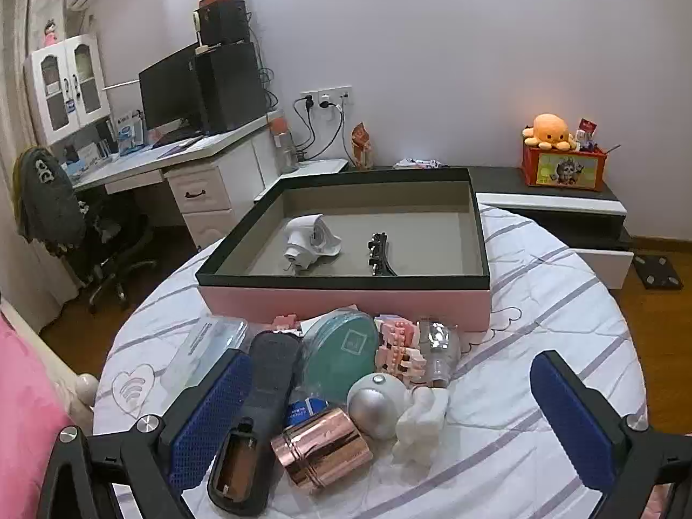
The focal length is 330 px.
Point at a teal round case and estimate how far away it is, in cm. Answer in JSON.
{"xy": [341, 354], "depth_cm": 22.4}
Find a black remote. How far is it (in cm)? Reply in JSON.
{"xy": [255, 424], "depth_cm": 19.5}
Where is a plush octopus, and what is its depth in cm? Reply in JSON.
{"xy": [550, 129], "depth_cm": 105.7}
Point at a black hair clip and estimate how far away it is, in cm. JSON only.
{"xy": [379, 254], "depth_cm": 36.0}
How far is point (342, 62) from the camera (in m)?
1.249
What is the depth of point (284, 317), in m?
0.292
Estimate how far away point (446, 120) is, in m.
1.324
